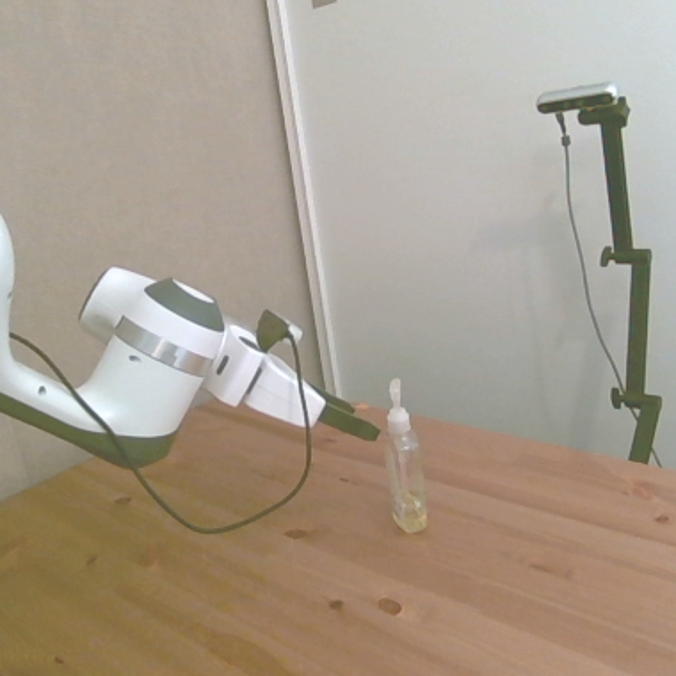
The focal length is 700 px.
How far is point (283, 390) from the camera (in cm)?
71.8
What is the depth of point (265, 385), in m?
0.717
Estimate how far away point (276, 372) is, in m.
0.718
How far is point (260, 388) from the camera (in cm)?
71.7
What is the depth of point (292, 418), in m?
0.724
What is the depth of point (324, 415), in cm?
77.8
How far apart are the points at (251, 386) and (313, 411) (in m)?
0.070
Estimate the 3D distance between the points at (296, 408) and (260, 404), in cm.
3.7
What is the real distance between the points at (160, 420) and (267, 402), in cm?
11.4
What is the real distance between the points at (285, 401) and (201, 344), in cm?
11.7
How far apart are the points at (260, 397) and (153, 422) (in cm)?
11.6
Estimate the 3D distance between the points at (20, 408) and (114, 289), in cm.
16.7
